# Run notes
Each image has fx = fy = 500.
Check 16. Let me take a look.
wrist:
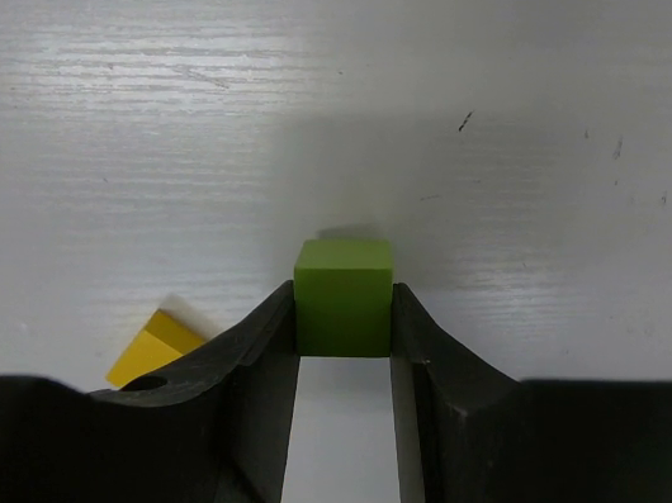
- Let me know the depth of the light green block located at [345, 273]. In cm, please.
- 12.5 cm
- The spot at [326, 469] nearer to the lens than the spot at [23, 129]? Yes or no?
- No
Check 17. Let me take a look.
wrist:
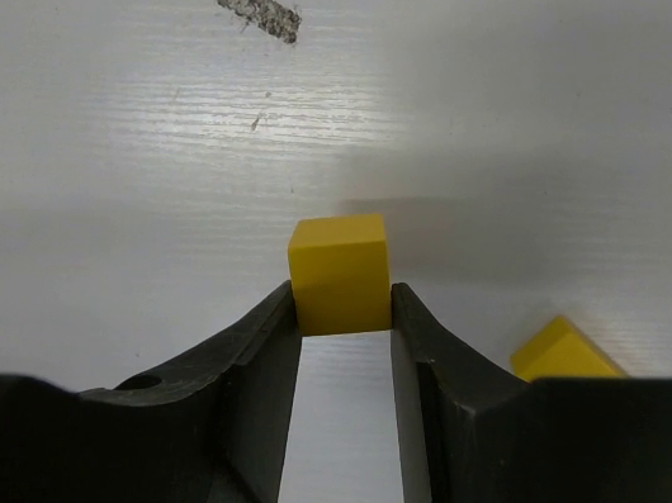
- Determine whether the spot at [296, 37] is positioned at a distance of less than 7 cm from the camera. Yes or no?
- No
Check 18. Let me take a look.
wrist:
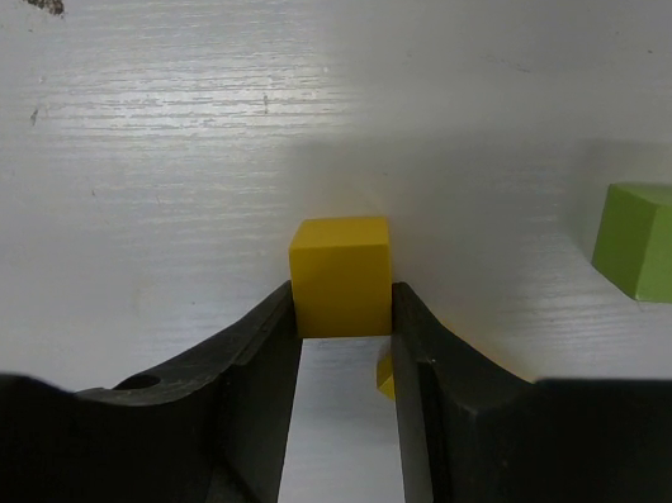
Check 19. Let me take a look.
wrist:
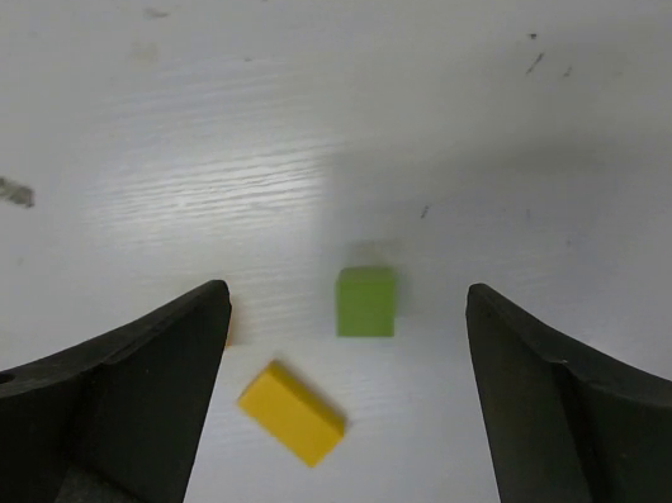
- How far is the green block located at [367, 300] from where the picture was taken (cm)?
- 21.4 cm
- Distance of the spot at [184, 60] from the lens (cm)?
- 22.7 cm
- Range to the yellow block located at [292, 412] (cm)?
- 24.4 cm
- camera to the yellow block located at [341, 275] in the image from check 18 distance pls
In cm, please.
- 12.4 cm
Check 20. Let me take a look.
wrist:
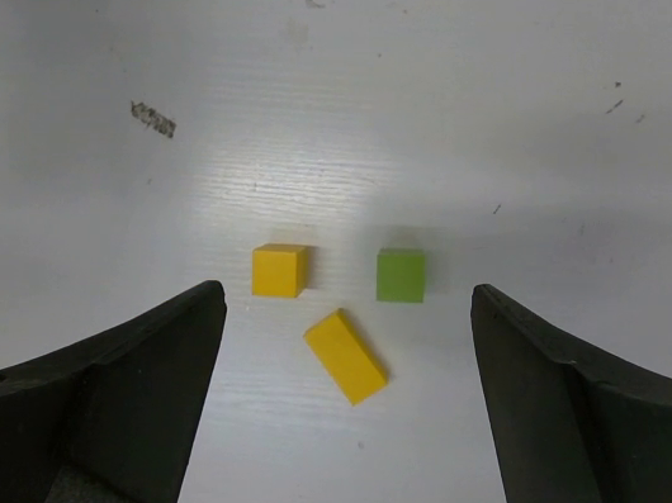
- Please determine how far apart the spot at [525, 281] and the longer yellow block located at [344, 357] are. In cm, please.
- 11.0 cm
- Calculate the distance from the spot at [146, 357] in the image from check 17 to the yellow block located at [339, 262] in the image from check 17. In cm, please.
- 11.4 cm
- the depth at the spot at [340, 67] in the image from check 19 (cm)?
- 21.9 cm
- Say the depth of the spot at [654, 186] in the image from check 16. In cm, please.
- 14.4 cm
